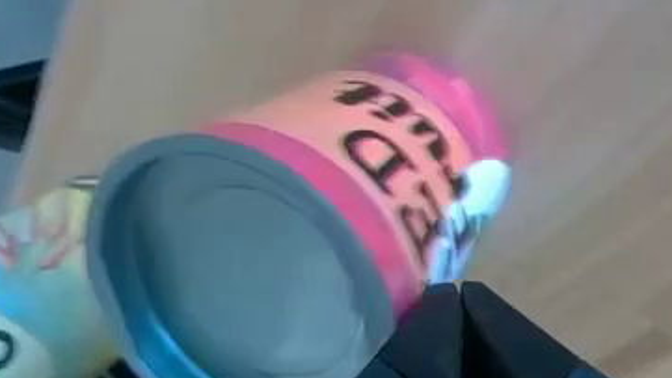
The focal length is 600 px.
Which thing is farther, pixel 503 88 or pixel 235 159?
pixel 503 88

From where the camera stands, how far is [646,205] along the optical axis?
15.0 cm

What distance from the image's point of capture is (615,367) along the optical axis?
217mm

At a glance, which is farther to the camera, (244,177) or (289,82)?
(289,82)

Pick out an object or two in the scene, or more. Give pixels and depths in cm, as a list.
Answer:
- pink-labelled can (280, 235): 11.9 cm

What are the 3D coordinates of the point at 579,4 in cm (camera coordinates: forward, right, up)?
(14.0, 5.8, 4.4)

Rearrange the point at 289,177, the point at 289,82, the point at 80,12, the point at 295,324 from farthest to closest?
the point at 80,12, the point at 289,82, the point at 295,324, the point at 289,177

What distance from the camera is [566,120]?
0.495 ft

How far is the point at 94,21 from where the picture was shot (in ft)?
0.700

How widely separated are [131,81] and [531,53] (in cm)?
13.7

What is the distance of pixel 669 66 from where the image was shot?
0.444ft

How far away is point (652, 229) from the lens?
151 mm

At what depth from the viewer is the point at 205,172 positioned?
0.389ft

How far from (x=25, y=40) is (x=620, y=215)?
1679 mm

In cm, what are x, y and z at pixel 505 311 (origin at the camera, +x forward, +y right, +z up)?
(8.8, 2.6, -1.8)

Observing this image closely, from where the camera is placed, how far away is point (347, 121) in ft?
0.397

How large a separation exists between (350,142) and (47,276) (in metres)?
0.125

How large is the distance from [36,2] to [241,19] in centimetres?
152.4
